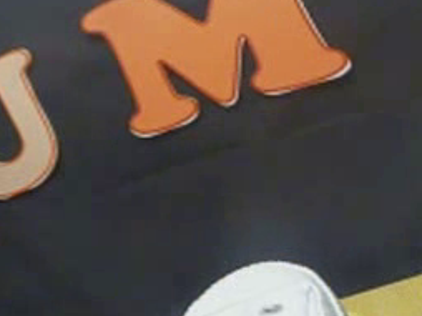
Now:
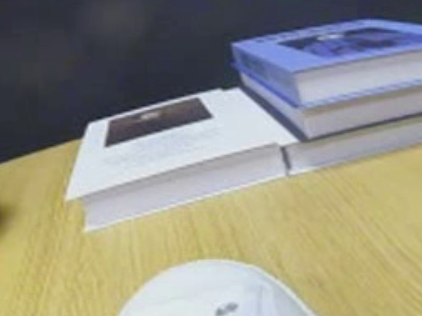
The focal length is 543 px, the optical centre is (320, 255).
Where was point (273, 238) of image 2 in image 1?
out of view
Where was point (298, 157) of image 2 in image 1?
out of view
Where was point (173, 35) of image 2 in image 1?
out of view
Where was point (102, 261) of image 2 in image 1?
out of view
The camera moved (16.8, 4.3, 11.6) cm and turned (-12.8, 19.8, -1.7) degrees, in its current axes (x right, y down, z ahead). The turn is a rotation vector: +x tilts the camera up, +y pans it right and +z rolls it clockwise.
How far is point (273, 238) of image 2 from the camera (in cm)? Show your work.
In image 1: out of view, so can't triangulate
Estimated depth ~ 34.0 cm
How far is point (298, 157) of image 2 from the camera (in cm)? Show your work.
In image 1: out of view, so can't triangulate
Estimated depth ~ 42.0 cm
